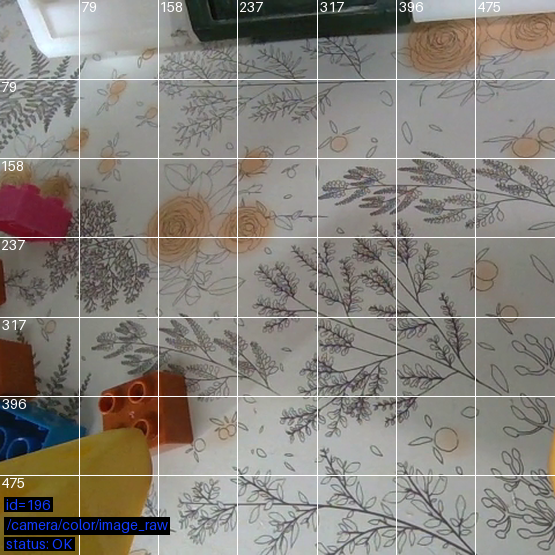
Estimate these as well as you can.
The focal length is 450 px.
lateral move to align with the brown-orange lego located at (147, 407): Left: 85 mm
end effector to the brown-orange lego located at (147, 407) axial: 82 mm
